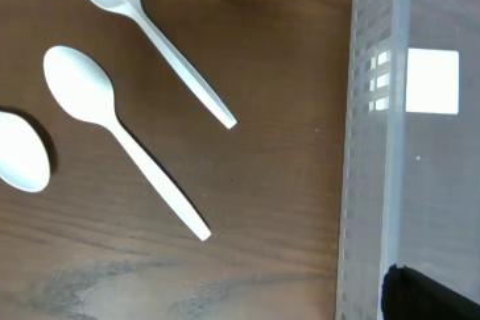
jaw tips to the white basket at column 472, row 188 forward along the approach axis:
18 cm
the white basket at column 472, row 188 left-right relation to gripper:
right
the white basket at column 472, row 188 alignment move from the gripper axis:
21 cm to the right, 9 cm down
